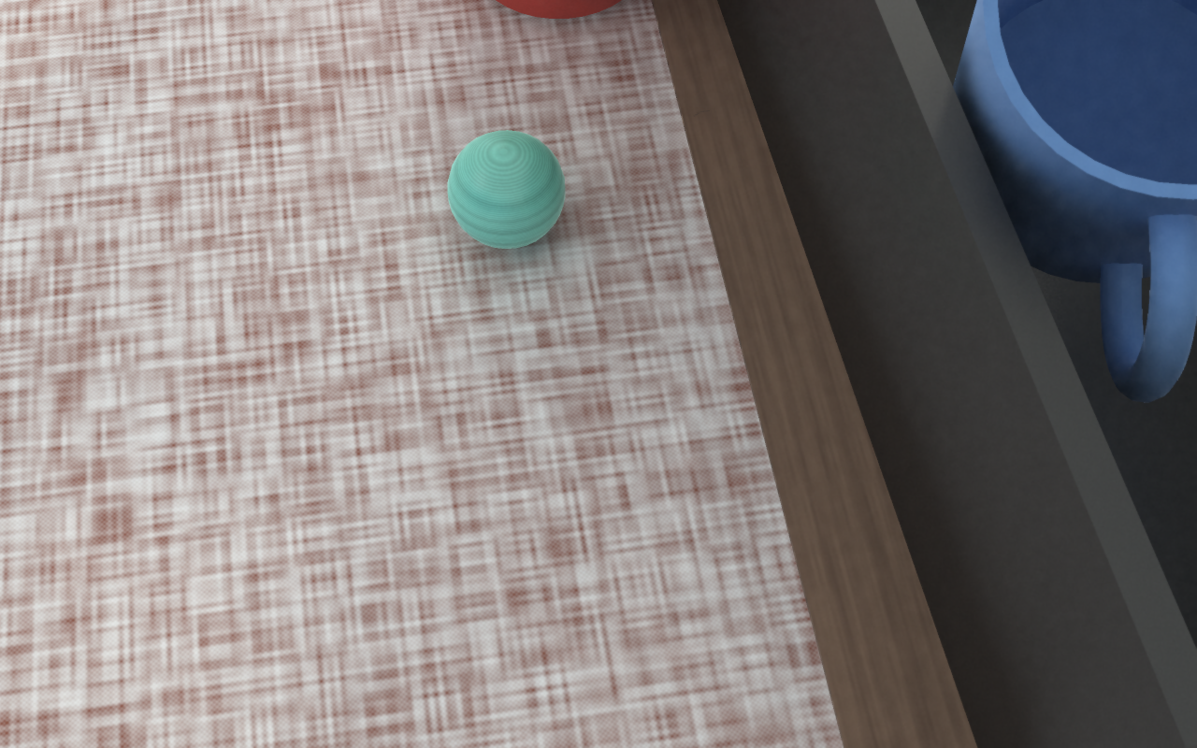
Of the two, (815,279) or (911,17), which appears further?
(815,279)

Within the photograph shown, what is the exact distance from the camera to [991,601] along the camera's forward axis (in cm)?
39.8

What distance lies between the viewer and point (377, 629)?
450mm

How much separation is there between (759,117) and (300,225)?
0.478ft

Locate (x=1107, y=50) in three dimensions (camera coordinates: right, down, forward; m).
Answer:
(0.136, -0.086, 0.462)

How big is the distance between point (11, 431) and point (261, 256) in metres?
0.088

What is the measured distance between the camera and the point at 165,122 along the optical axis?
0.543m

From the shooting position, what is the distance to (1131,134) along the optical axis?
1.507 ft

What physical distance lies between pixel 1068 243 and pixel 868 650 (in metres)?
0.115

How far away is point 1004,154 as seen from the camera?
0.390m

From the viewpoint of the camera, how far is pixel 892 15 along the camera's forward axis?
40.1cm

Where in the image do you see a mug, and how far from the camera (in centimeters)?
(1122, 122), 46.0 centimeters

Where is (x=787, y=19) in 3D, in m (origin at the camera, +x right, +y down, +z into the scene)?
(0.053, -0.099, 0.484)

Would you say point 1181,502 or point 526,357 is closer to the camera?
point 1181,502

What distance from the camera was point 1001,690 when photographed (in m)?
0.403

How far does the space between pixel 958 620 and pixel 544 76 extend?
0.745 feet

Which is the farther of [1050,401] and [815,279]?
[815,279]

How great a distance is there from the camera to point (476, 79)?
1.813 ft
